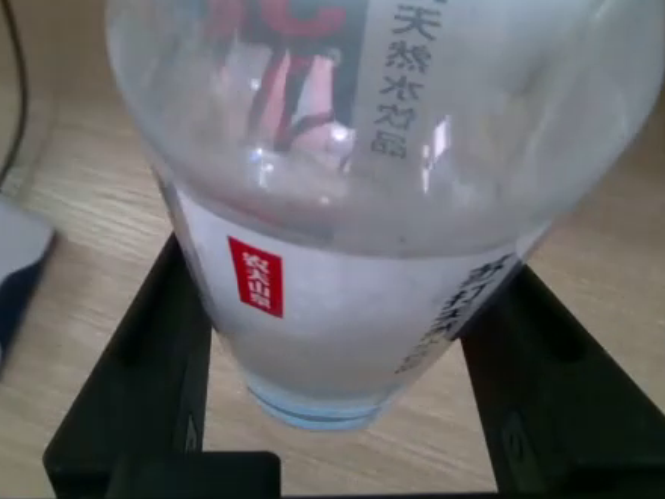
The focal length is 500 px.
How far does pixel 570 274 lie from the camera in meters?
0.312

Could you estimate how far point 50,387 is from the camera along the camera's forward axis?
0.290 meters

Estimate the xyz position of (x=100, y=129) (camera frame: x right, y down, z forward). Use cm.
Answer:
(-17.0, -8.8, 34.2)

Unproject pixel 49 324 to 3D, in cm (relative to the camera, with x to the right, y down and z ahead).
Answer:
(-18.0, 4.8, 29.6)

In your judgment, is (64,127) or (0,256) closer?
(0,256)

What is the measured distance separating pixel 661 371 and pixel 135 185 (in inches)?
13.44

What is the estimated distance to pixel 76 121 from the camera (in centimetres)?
34.3

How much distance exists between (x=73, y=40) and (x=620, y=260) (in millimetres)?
419

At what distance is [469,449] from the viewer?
27.8 cm

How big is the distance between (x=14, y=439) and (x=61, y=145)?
0.198 metres

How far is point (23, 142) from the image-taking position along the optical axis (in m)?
0.331

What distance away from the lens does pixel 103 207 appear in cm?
32.1

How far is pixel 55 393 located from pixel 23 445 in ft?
0.112

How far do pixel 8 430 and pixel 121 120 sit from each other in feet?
0.722

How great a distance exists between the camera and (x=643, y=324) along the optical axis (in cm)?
30.3

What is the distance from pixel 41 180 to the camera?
12.72 inches

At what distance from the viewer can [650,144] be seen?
1.120 ft

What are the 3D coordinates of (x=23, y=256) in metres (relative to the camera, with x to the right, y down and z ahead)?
(-0.188, 0.004, 0.282)

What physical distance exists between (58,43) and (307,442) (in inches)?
13.81
